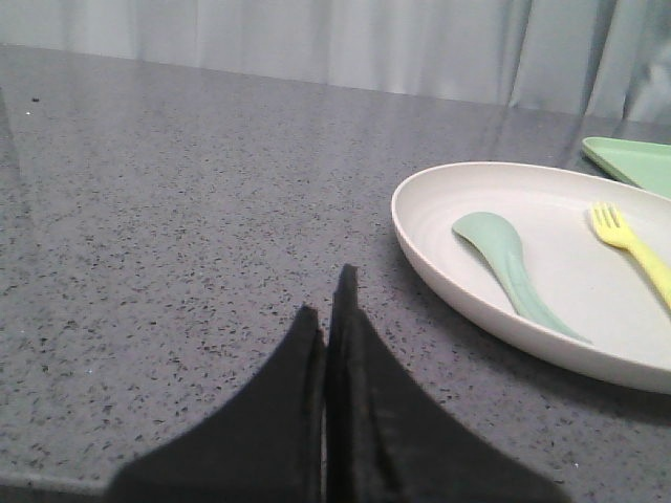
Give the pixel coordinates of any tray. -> [634, 161]
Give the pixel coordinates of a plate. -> [440, 272]
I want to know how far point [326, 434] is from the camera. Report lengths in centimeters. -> 10.7
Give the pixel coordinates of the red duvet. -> Not found
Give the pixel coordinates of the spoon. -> [503, 257]
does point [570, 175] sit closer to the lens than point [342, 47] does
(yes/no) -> Yes
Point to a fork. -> [629, 246]
